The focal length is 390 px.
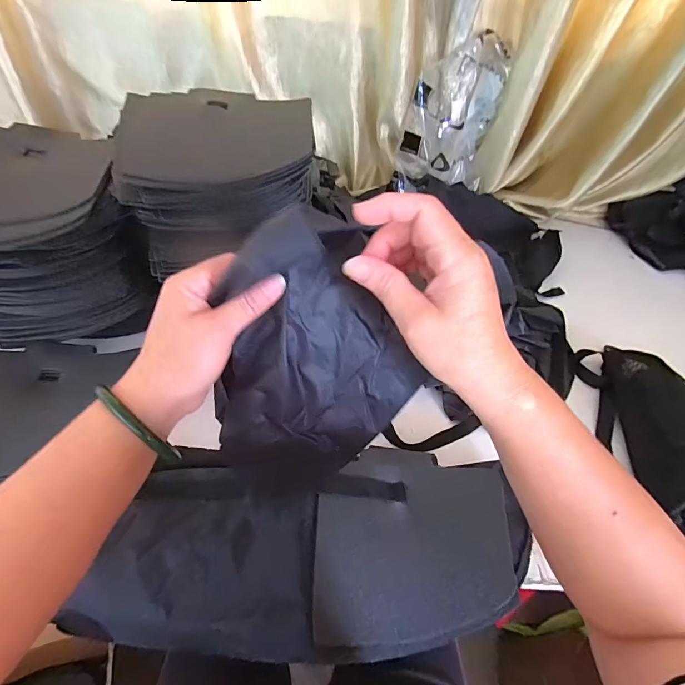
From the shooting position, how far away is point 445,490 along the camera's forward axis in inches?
18.58

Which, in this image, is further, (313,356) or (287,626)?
(287,626)

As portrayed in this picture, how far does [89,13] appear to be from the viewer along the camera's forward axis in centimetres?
74.3

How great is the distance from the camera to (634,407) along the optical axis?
0.65 metres

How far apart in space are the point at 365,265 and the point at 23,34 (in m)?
0.98

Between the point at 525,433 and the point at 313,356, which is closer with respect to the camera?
the point at 525,433

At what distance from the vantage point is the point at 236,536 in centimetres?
44.8

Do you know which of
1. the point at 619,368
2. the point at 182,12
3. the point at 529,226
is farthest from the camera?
the point at 529,226

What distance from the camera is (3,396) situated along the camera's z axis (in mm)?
533

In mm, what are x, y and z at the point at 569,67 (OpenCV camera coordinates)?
(430, -521, 733)

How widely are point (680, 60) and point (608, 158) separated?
0.17m

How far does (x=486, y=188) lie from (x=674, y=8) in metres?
0.40

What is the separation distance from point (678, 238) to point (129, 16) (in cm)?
126.3

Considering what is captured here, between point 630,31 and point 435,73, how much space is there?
367 millimetres

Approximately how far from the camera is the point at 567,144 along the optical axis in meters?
0.87

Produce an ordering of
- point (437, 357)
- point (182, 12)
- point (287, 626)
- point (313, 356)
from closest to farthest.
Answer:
point (437, 357) → point (313, 356) → point (287, 626) → point (182, 12)

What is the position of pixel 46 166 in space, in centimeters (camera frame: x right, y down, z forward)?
(-42.1, -25.0, 55.1)

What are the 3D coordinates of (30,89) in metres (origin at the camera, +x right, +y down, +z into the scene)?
(-0.639, -0.518, 0.792)

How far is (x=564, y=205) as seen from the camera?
85.4cm

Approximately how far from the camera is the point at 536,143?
0.82m

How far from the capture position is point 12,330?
1.868 ft

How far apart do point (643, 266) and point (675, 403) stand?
17.02 inches

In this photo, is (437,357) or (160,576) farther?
(160,576)
